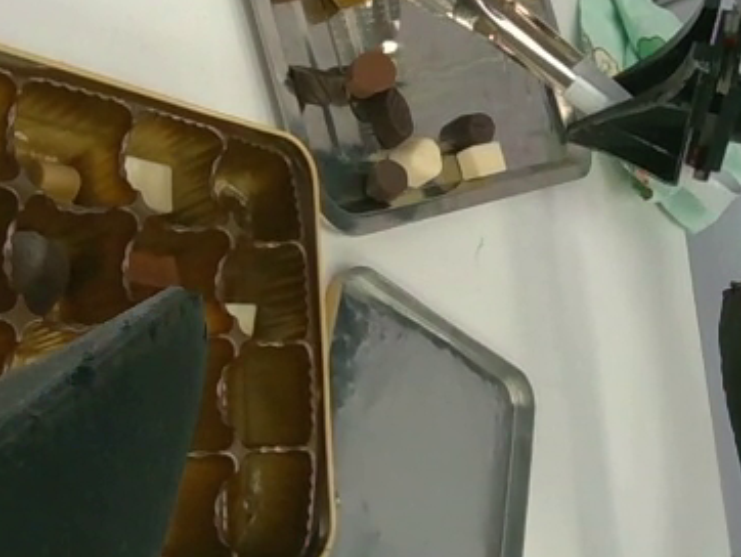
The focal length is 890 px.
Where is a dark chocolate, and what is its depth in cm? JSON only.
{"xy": [37, 263], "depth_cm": 29.7}
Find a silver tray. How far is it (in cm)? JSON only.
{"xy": [459, 74], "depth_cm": 62.1}
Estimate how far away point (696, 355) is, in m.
0.851
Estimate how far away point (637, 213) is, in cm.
82.0
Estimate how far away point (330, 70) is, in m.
0.503
